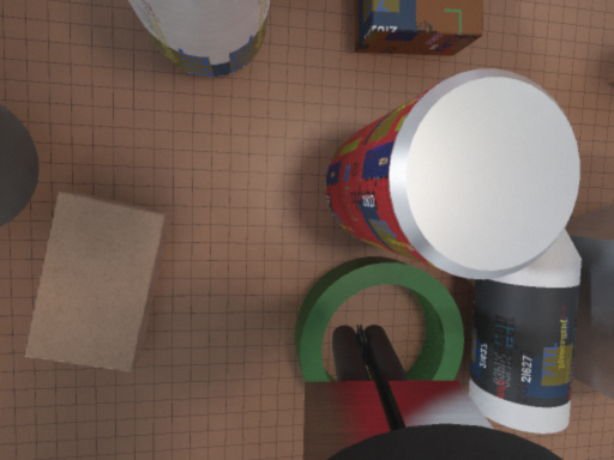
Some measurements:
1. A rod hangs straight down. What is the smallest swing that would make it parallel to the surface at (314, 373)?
90 degrees
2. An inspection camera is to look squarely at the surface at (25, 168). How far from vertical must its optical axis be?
87 degrees
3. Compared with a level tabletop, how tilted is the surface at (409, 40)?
90 degrees
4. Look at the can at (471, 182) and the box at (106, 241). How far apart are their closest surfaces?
91 mm
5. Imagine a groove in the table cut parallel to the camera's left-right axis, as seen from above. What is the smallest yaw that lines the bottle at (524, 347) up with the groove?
89 degrees
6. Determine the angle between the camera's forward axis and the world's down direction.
11 degrees
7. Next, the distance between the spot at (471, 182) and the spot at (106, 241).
174 mm
